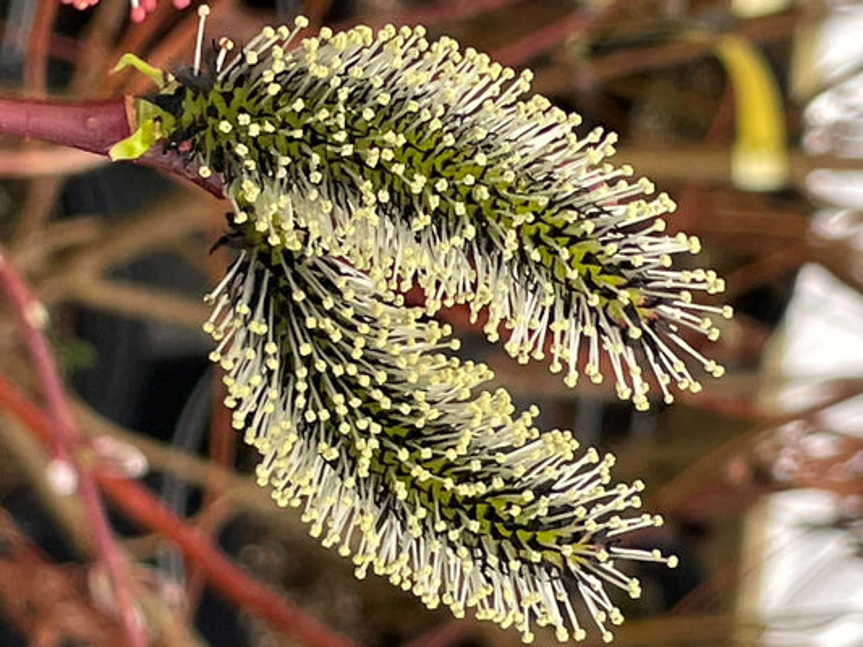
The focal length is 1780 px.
- the flower cluster at (381,366) observed depth: 5 inches
- the spot at pixel (397,364) distance from lens: 5 inches
- the spot at pixel (266,156) distance to camera: 4 inches
- the spot at pixel (476,474) camera depth: 5 inches
